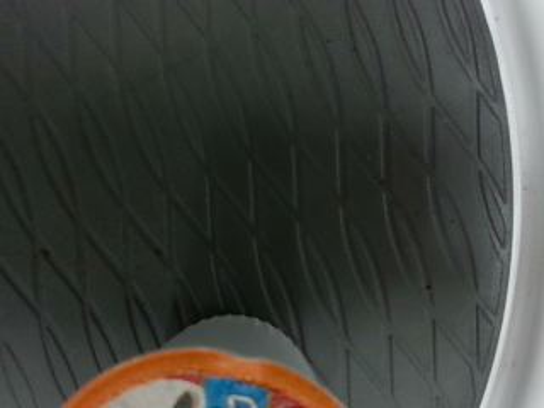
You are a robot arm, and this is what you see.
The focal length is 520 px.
(1) Could you check if the dark ribbed mat at (x=255, y=170) is closer to the camera than 2 inches? Write 1 for yes and 0 for no.
Solution: 0
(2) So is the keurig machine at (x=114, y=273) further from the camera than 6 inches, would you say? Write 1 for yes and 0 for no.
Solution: not in view
(3) What's the straight distance from point (x=327, y=289) over to point (x=337, y=357)?
Solution: 0.6 inches
(4) Let me know the depth of point (x=383, y=36).
Solution: 4.4 inches
